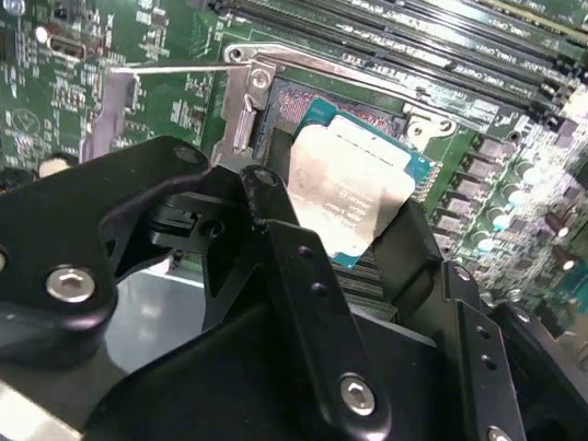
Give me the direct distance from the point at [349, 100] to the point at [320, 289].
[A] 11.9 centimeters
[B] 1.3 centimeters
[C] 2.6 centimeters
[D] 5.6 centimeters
A

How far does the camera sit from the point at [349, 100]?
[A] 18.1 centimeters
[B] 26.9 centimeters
A

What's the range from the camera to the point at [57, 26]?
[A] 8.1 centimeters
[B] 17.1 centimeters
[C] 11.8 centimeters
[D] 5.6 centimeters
B

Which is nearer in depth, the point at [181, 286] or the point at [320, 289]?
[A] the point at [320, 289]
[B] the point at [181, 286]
A

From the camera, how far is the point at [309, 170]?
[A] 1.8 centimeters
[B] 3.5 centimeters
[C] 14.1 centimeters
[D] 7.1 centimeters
C

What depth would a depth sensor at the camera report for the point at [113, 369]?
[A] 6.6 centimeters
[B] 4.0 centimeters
A

